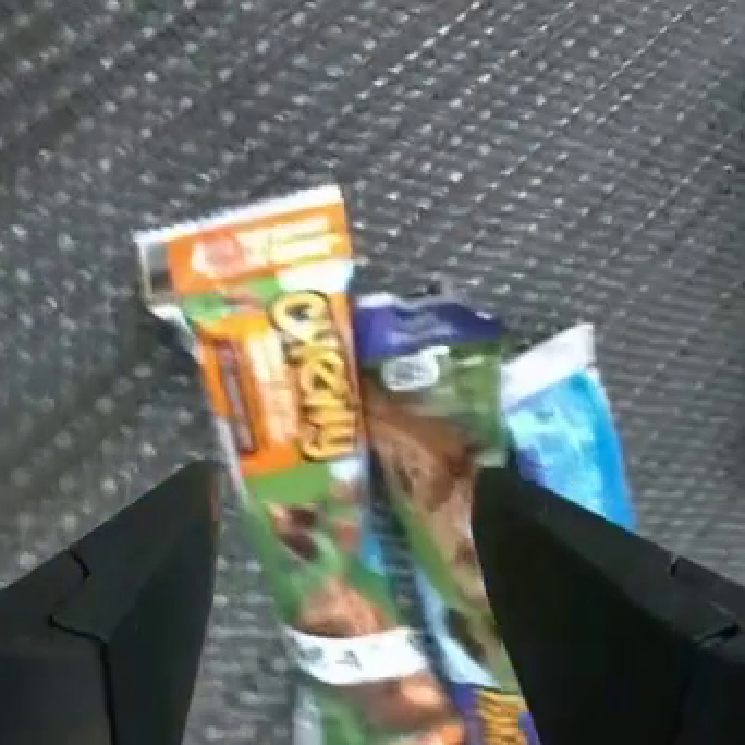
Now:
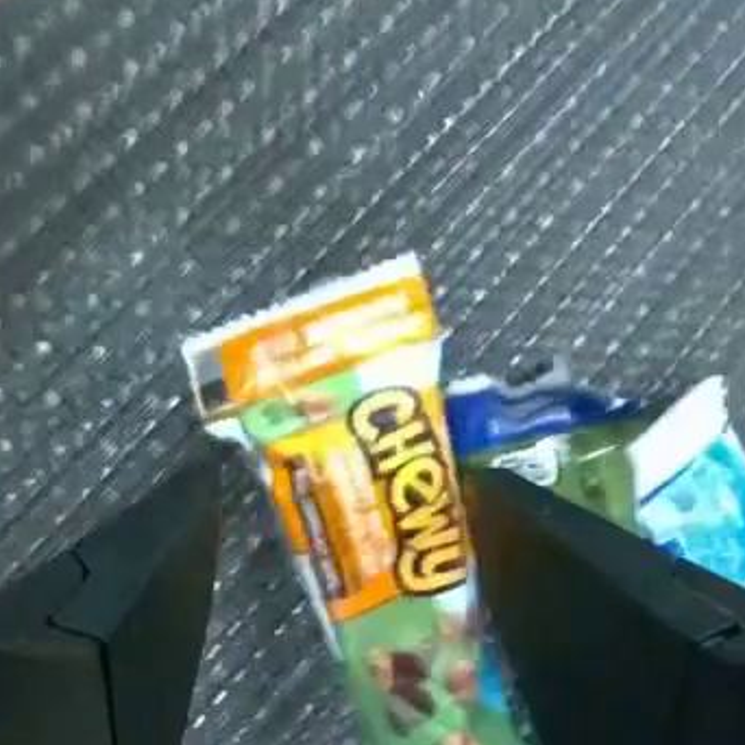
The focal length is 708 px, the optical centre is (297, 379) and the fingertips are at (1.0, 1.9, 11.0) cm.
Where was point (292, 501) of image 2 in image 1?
[217, 374]
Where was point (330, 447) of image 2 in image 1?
[251, 333]
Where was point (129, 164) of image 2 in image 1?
[104, 85]
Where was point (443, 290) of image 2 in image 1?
[361, 224]
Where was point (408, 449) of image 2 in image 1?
[316, 342]
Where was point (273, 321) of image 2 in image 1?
[214, 228]
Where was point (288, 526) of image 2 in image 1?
[213, 394]
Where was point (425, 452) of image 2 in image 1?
[331, 346]
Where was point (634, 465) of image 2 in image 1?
[506, 379]
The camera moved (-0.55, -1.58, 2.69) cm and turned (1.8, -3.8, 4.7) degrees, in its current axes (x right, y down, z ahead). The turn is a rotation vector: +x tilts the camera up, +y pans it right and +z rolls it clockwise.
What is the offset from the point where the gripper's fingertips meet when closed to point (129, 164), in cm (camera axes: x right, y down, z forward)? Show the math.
Same point in image 1: (104, 85)
Lens distortion: small
Corrected for the turn = (104, 85) rotated by (-1.8, 3.8, -4.7) degrees = (134, 130)
Shift in y = 130 − 164 = -34 px
Pixels from centre = 130 − 379 = -249 px
Depth = (focal length × move down − pixels from centre × move ahead) / shift = (708 × (-1.58) − (-249) × 2.69) / (-34) = (-1118.64 − (-669.81)) / (-34) = -448.83 / (-34) = 13.2 cm
Right of the camera = (x − centre x) × depth / focal length = (129 − 297) × 13.2 / 708 = -3.1 cm
Down from the camera = (y − centre y) × depth / focal length = (164 − 379) × 13.2 / 708 = -4.0 cm
From the fingertips = (right, down, depth) − fingertips = (-3.1, -4.0, 13.2) − (1.0, 1.9, 11.0) = (-4.1, -5.9, 2.2) cm
Between the fingers? no
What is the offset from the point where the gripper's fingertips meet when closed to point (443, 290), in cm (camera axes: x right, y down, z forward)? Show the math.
Same point in image 1: (361, 224)
Lens distortion: small
Corrected for the turn = (361, 224) rotated by (-1.8, 3.8, -4.7) degrees = (396, 239)
Shift in y = 239 − 290 = -51 px
Pixels from centre = 239 − 379 = -140 px
Depth = (focal length × move down − pixels from centre × move ahead) / shift = (708 × (-1.58) − (-140) × 2.69) / (-51) = (-1118.64 − (-376.6)) / (-51) = -742.04 / (-51) = 14.5 cm
Right of the camera = (x − centre x) × depth / focal length = (443 − 297) × 14.5 / 708 = 3.0 cm
Down from the camera = (y − centre y) × depth / focal length = (290 − 379) × 14.5 / 708 = -1.8 cm
From the fingertips = (right, down, depth) − fingertips = (3.0, -1.8, 14.5) − (1.0, 1.9, 11.0) = (2.0, -3.7, 3.5) cm
Between the fingers? no
